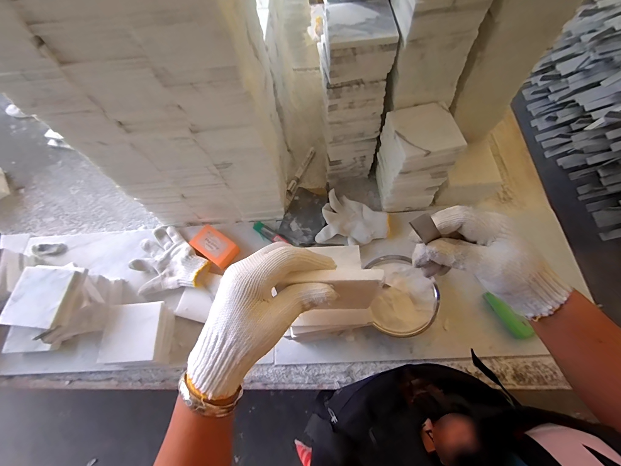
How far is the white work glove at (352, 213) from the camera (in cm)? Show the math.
Edge pixels: (315, 235), (387, 235)
Physical size across the line of sight ≈ 15.9 cm
Size in the image = 387 − 315 = 72 px
Focal length ≈ 280 px
Depth = focal length × physical size ÷ size in the image = 280 × 15.9 ÷ 72 = 61.8 cm
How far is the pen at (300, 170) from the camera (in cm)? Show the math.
Edge pixels: (313, 147), (288, 195)
Physical size across the line of sight ≈ 13.9 cm
Size in the image = √((313 − 288)² + (195 − 147)²) = 54 px
Depth = focal length × physical size ÷ size in the image = 280 × 13.9 ÷ 54 = 72.1 cm
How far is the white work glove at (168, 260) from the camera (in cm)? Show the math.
Edge pixels: (188, 243), (138, 294)
Physical size across the line of sight ≈ 15.5 cm
Size in the image = √((188 − 138)² + (294 − 243)²) = 71 px
Depth = focal length × physical size ÷ size in the image = 280 × 15.5 ÷ 71 = 61.1 cm
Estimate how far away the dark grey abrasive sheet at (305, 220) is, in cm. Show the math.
Edge pixels: (326, 192), (299, 246)
Physical size across the line of sight ≈ 14.0 cm
Size in the image = √((326 − 299)² + (246 − 192)²) = 60 px
Depth = focal length × physical size ÷ size in the image = 280 × 14.0 ÷ 60 = 65.3 cm
